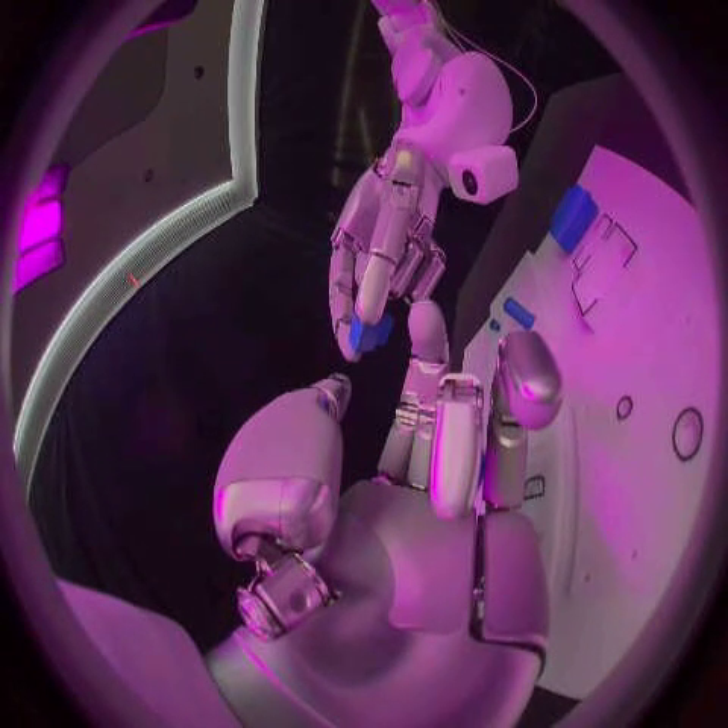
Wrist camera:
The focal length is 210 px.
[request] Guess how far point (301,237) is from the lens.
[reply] approx. 1.169 metres
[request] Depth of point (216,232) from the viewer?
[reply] approx. 1.122 metres
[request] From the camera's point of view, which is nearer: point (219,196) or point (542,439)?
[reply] point (542,439)
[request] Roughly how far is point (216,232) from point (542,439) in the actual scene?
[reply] approx. 1.781 metres
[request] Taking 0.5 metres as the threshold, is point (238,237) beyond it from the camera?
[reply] yes
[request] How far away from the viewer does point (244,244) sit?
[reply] approx. 1.076 metres
